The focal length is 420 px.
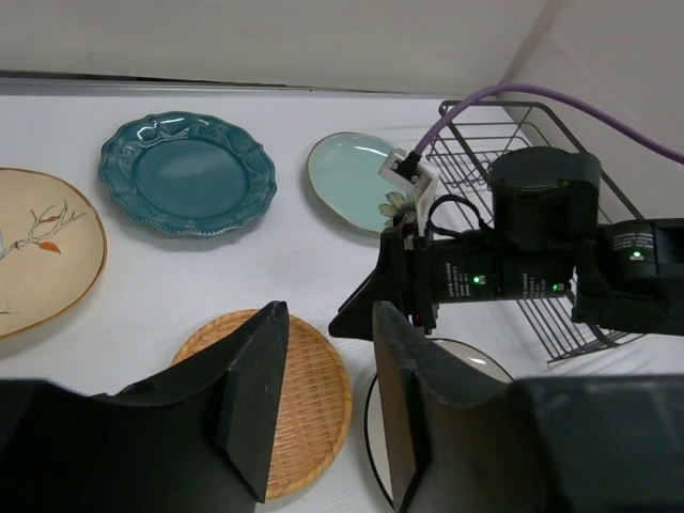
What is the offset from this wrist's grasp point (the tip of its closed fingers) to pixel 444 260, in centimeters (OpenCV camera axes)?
(8.5, -1.8, 18.4)

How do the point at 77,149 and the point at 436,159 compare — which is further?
the point at 436,159

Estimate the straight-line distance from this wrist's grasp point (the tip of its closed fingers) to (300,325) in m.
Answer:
0.301

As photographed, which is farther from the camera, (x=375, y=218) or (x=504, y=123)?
(x=504, y=123)

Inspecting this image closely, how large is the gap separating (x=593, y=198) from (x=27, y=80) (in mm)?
651

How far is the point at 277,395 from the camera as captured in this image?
0.420 feet

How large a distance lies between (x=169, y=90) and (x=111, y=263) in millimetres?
301

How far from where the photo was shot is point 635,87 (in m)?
0.729

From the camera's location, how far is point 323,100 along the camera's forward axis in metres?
0.708

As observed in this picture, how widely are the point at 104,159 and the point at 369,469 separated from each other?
0.443 m

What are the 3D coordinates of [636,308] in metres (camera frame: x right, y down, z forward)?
(0.199, 0.031, 0.282)

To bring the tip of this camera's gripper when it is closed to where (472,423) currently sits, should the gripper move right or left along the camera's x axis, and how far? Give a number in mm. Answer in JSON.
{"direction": "right", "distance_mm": 20}

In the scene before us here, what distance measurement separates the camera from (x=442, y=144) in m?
0.743

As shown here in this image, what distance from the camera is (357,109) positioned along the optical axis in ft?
2.379

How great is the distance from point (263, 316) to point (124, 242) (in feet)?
1.290

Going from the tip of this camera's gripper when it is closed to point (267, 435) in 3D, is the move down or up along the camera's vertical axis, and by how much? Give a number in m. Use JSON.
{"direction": "down", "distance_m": 0.031}

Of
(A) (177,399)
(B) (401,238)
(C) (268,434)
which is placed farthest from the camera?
(B) (401,238)

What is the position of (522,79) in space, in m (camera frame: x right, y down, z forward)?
(0.388, -0.402, 0.910)

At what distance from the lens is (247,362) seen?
9.1 centimetres

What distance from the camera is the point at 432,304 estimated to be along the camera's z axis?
34.2cm

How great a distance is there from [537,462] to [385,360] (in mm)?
75

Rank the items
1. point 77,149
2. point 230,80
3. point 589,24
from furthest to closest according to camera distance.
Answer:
1. point 589,24
2. point 230,80
3. point 77,149

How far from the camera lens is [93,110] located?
1.757ft

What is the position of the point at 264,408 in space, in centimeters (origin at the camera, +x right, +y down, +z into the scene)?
(-2.1, 3.8, 10.9)

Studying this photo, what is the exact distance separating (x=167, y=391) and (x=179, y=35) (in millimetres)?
637

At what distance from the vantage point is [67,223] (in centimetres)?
42.8

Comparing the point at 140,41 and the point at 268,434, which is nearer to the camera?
the point at 268,434
